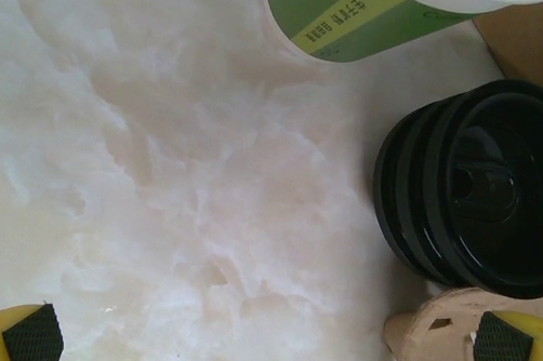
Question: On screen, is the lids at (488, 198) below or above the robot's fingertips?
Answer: above

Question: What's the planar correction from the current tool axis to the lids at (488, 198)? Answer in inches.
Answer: 4.0 in to the right / 0.9 in down

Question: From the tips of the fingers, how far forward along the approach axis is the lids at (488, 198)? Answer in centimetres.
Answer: 10.2 cm

